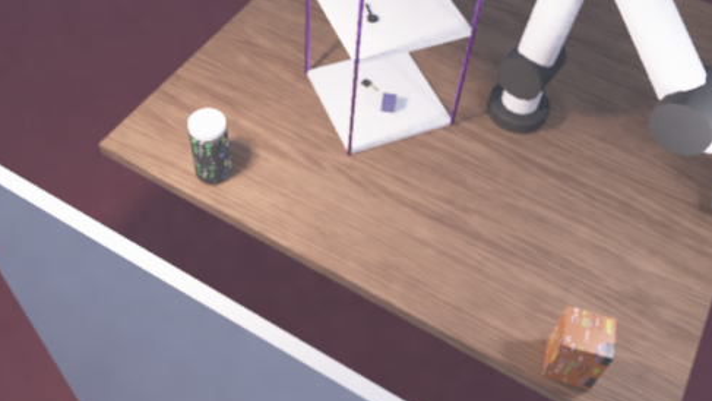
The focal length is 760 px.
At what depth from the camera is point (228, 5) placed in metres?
2.854

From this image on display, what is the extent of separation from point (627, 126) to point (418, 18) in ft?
1.700

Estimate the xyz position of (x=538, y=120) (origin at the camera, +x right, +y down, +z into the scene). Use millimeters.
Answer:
(359, -158, 1482)

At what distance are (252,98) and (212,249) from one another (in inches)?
32.60

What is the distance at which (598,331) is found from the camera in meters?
1.135

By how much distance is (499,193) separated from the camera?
4.646 feet

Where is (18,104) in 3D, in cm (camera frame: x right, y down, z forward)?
(-111.9, -32.0, 251.3)

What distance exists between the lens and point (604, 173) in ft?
4.785

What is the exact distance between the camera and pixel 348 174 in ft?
4.664

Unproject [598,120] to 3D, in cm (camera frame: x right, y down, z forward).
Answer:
(49.4, -16.3, 153.6)

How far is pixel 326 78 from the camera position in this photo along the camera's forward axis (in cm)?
155.0

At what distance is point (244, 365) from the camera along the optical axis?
1.021m

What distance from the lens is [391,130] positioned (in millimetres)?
1479

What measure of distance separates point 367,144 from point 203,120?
1.071ft

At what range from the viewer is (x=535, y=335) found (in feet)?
4.120
